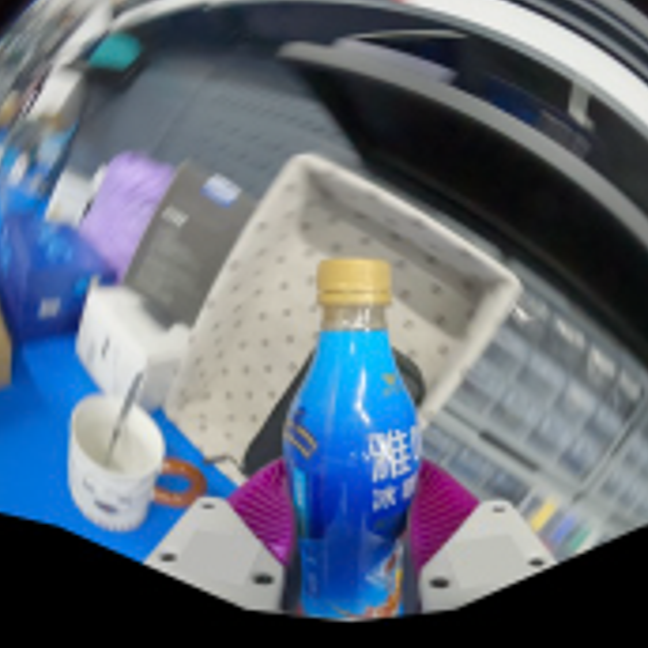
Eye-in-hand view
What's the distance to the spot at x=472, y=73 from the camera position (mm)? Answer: 327 millimetres.
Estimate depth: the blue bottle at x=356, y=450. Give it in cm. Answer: 9.7 centimetres.
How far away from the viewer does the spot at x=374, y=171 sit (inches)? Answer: 19.7 inches.
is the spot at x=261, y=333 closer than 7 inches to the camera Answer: No.
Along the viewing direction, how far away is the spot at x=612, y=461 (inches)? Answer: 10.5 inches.
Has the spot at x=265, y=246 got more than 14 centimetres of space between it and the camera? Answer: Yes.
